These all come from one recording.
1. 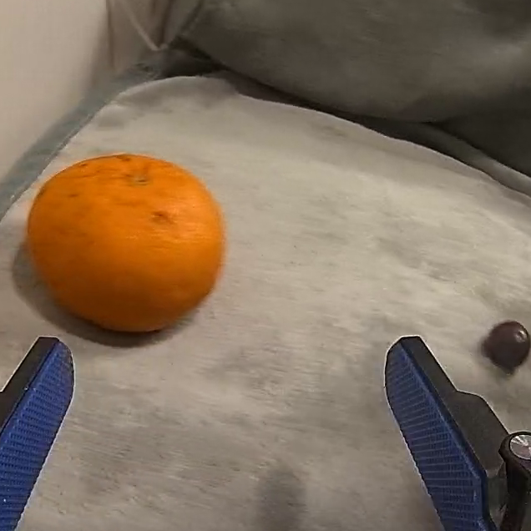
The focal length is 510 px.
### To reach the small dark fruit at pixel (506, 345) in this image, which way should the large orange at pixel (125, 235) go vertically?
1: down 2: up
1

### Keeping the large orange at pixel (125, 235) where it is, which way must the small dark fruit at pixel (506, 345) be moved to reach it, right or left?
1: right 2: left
2

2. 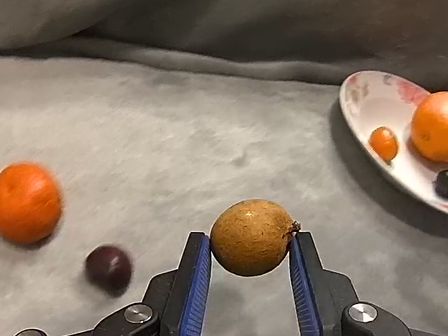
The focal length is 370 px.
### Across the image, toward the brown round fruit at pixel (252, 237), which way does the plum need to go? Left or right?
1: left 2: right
2

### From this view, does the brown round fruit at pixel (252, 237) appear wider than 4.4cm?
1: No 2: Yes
1

